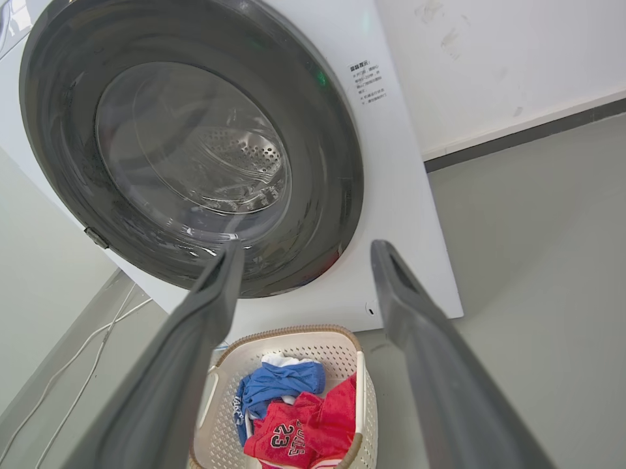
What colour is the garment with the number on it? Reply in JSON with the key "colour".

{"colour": "red"}

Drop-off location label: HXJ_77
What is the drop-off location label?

HXJ_77

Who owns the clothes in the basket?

Can't tell from the photo.

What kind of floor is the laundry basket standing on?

It is standing on a plain, smooth grey floor.

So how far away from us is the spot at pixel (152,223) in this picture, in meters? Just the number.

0.560

